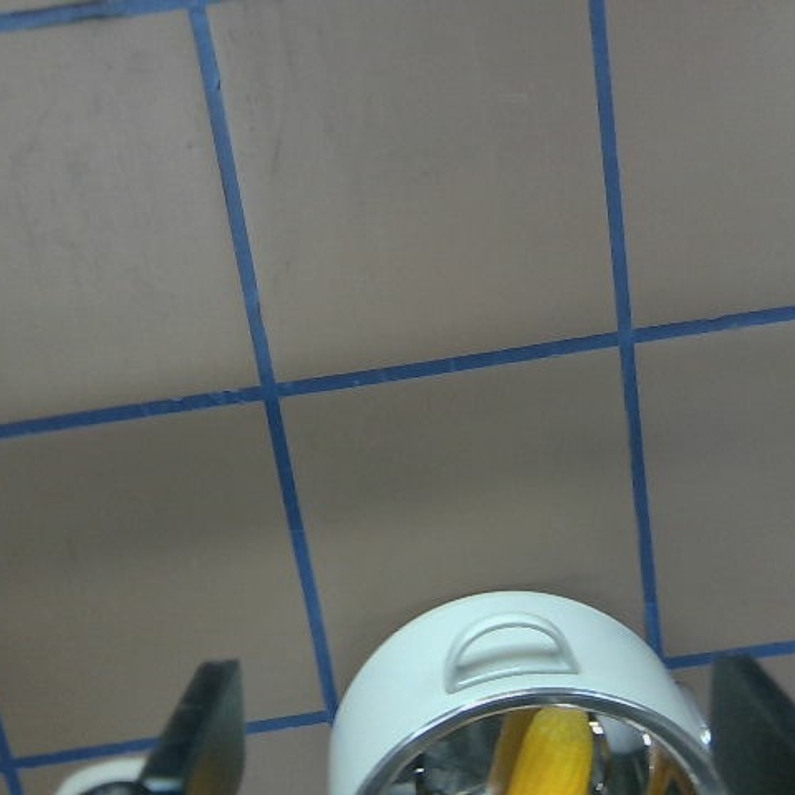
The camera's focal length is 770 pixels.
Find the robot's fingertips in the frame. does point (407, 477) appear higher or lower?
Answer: higher
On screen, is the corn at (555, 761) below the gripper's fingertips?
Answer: yes
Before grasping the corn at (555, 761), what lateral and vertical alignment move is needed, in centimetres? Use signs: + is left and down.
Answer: [-8, 19]
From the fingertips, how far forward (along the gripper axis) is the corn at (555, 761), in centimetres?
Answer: 29
